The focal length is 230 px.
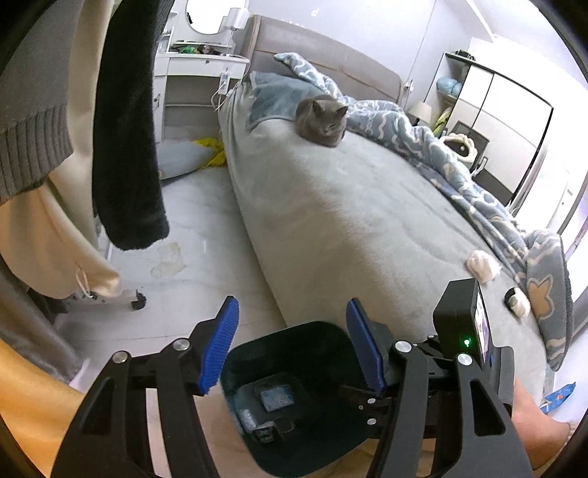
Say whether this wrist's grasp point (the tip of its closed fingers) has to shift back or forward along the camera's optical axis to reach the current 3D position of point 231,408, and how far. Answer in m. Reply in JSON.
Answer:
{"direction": "forward", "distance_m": 0.105}

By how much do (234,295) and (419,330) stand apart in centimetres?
55.5

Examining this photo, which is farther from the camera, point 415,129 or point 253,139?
point 415,129

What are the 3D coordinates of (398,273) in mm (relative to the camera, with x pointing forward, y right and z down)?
(303, 157, 44)

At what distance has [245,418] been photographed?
0.397m

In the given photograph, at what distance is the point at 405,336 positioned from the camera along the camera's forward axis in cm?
25.8

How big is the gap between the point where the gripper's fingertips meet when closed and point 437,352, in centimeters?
18.6

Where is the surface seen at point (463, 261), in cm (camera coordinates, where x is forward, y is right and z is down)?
(34.9, 33.9, 3.7)

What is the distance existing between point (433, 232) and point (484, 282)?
0.151m

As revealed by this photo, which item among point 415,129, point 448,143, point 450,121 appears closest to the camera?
point 415,129

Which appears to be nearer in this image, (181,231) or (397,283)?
(397,283)

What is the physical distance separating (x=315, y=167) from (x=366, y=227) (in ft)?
0.707

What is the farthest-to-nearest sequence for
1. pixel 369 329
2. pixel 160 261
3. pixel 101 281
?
pixel 160 261, pixel 101 281, pixel 369 329

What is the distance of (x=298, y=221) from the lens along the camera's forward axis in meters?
0.492

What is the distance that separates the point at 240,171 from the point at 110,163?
2.052 feet

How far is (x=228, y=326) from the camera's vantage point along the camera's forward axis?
0.097 metres

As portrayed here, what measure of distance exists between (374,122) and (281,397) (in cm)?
113.1

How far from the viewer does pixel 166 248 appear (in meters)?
0.725

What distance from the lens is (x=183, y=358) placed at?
0.066 m

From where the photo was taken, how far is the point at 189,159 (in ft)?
3.496

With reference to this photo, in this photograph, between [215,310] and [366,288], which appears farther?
[215,310]

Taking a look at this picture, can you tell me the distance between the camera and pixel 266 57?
1.105 metres

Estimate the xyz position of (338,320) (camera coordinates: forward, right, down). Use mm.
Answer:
(366, 80, 133)

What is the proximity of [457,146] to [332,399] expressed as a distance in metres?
2.309

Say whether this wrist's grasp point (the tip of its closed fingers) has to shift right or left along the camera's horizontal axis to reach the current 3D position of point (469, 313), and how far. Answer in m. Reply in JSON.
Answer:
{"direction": "right", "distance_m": 0.106}

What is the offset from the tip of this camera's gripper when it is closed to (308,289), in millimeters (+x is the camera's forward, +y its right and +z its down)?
(319, 34, 58)

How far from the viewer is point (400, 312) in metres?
0.275
